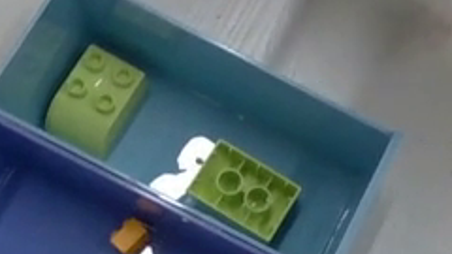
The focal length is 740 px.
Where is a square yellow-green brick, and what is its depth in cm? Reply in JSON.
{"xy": [102, 91], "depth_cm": 36.3}
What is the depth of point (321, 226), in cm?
38.2
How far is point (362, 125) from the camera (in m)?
0.328
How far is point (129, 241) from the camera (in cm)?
35.4
